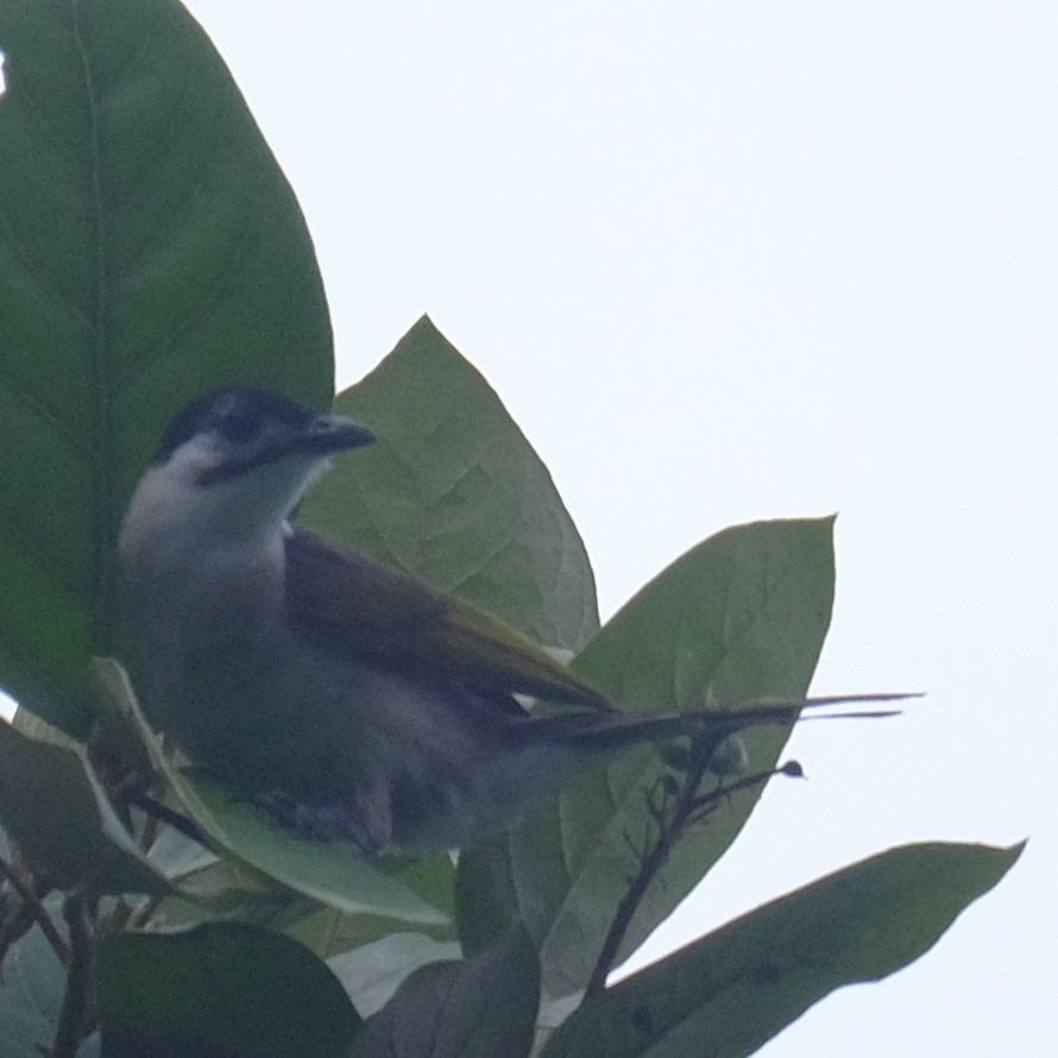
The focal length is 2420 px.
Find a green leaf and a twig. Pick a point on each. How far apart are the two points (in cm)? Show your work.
Green leaf: pixel (786, 957), depth ≈ 49.8 cm
Twig: pixel (663, 849), depth ≈ 49.9 cm
Difference in the image plane ≈ 3.4 cm
Depth difference = 49.9 − 49.8 = 0.1 cm
Total distance = √(difference in the image plane² + depth difference²) = √(3.4² + 0.1²) = 3.4 cm
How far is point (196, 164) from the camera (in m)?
0.51
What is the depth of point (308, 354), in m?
0.52
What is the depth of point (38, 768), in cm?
47.1
